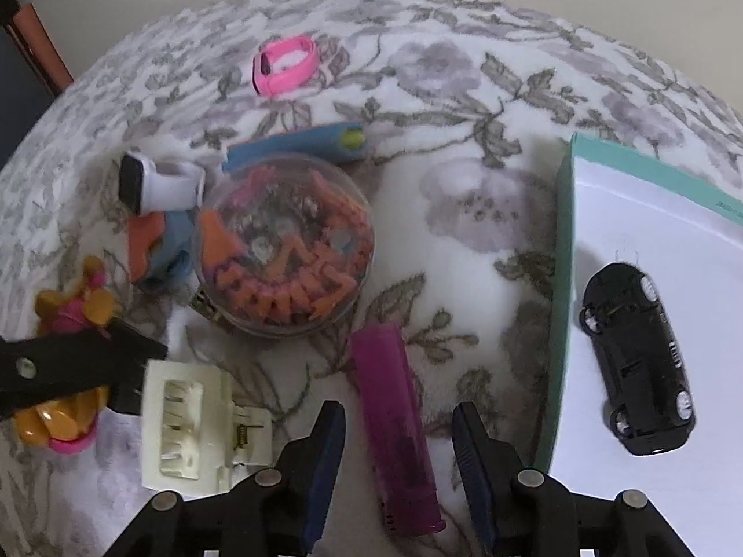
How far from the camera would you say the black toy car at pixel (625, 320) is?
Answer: 11.4 cm
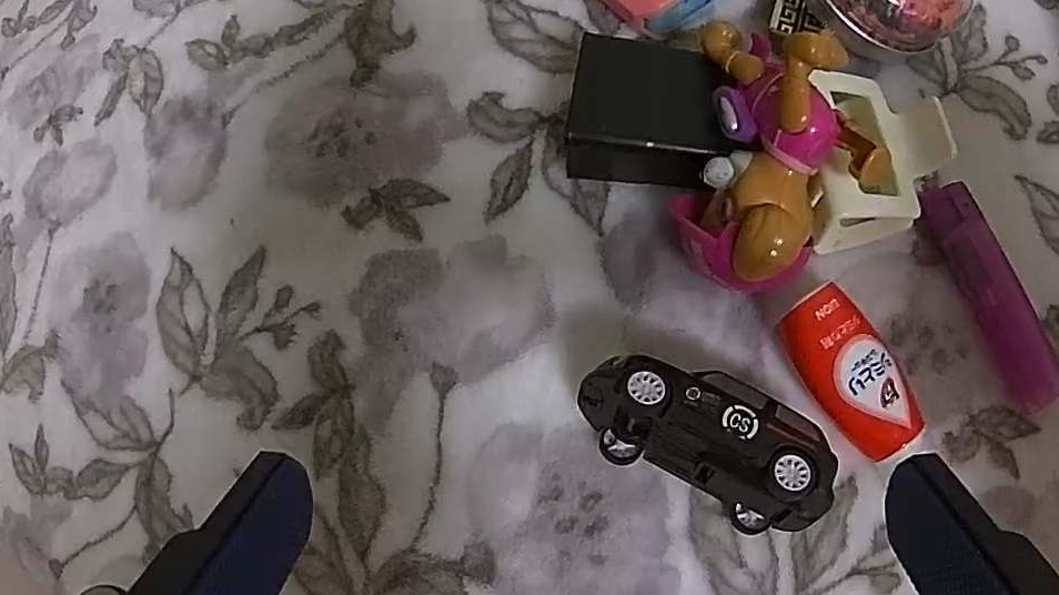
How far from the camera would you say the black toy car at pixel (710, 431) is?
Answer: 16.8 cm
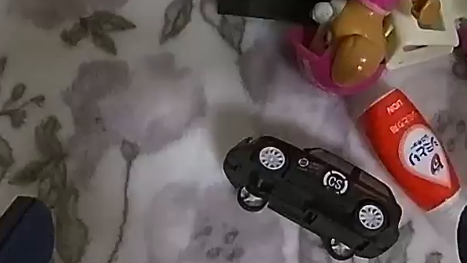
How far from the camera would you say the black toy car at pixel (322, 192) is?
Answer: 17.3 cm
